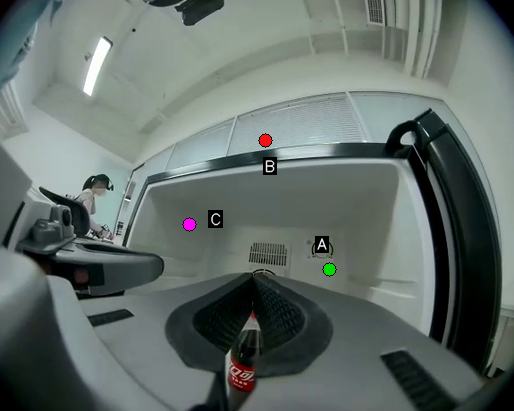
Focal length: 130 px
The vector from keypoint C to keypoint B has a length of 0.950 metres.
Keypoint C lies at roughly 0.290 metres from the camera.
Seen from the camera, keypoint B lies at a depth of 1.022 metres.
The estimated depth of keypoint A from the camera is 0.244 metres.
